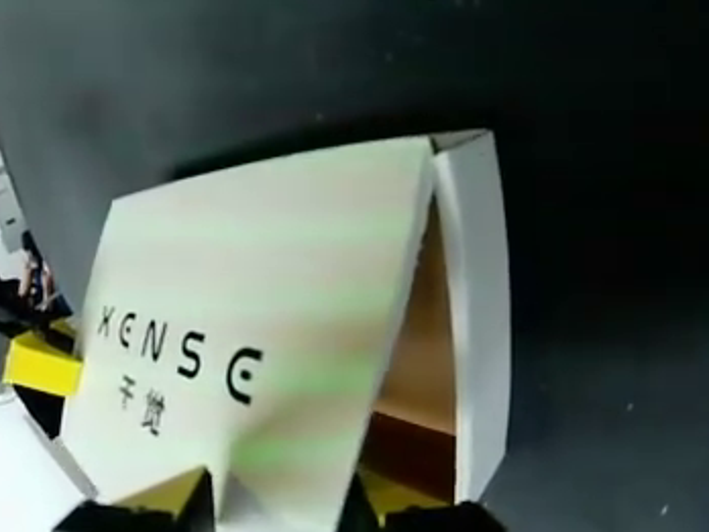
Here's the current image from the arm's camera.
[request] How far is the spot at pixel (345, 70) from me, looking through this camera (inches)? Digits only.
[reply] 5.7
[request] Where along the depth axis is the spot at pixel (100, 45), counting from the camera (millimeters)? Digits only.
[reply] 222
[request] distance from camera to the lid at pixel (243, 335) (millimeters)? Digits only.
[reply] 112
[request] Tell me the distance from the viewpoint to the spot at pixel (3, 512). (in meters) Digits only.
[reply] 2.151
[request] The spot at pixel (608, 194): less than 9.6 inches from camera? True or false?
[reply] true
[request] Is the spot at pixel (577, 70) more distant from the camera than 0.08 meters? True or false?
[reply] true
